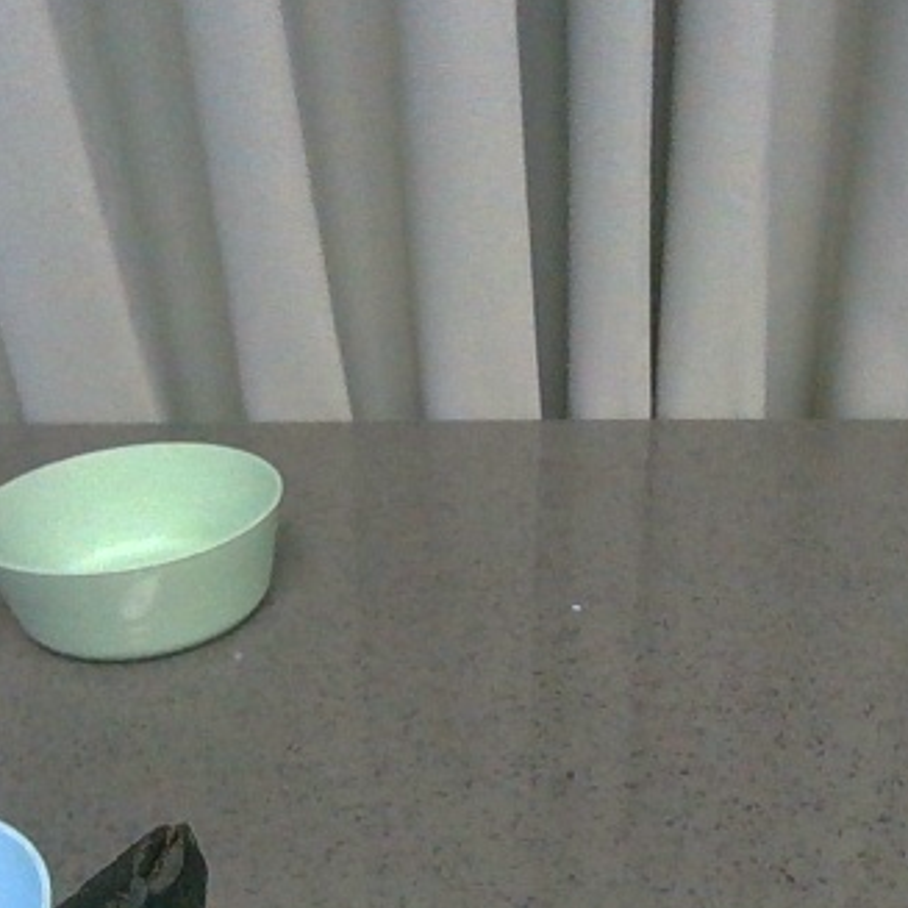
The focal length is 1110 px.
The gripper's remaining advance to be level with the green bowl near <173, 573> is 263mm.
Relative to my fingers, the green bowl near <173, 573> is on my left.
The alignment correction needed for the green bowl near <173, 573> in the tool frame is 133mm to the left and 116mm down.
